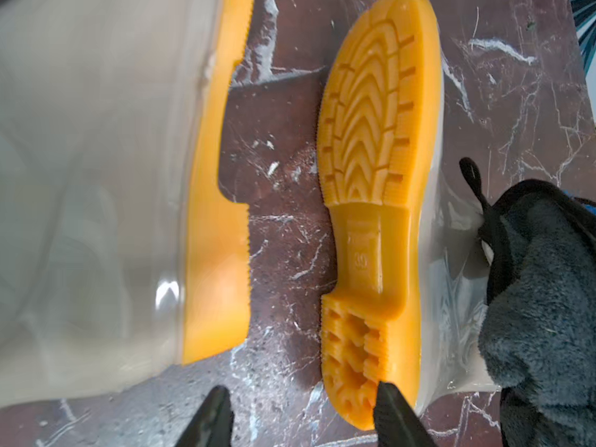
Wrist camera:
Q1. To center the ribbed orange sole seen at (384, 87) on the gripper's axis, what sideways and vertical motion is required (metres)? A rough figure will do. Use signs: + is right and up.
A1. 0.05, 0.05

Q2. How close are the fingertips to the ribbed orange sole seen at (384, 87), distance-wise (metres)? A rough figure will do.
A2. 0.15

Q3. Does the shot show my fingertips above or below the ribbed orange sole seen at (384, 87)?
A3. below

